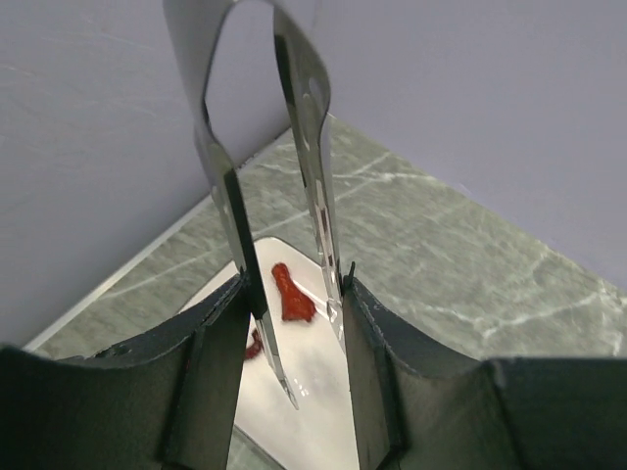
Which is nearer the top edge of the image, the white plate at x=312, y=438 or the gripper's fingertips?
The gripper's fingertips
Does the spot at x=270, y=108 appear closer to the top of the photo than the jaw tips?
Yes
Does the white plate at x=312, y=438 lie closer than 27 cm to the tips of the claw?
Yes
